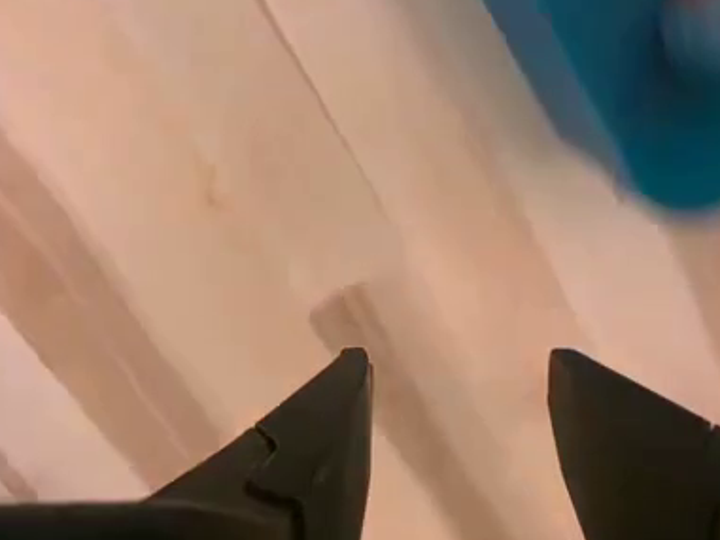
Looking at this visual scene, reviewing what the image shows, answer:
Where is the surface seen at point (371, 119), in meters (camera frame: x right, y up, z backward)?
(0.004, 0.050, -0.205)

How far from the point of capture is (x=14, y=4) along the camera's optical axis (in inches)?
7.57

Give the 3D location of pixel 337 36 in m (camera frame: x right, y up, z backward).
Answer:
(-0.007, 0.075, -0.197)

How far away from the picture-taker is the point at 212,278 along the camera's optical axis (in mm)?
219

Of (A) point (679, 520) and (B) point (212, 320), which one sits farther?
(B) point (212, 320)

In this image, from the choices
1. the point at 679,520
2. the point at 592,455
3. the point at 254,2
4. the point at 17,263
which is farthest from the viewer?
the point at 17,263

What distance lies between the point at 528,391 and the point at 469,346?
32 mm

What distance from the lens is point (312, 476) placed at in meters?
0.06

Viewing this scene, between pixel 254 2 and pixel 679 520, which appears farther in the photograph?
pixel 254 2

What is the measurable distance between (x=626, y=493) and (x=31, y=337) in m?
0.21

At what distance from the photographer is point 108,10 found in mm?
194

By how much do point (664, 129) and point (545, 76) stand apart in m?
0.06

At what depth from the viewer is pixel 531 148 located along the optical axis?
20.9 cm

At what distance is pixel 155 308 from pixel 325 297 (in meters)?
0.06

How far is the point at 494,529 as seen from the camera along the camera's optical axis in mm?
255

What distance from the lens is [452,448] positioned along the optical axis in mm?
243

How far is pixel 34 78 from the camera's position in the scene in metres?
0.20

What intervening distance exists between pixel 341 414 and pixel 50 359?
0.18 metres

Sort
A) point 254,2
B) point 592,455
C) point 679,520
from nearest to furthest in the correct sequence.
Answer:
point 679,520, point 592,455, point 254,2

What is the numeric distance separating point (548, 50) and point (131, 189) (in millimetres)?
140

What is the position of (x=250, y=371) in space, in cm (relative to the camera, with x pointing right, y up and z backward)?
(-4.0, -3.7, -23.0)

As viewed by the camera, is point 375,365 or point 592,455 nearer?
point 592,455

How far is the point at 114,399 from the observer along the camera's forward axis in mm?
232
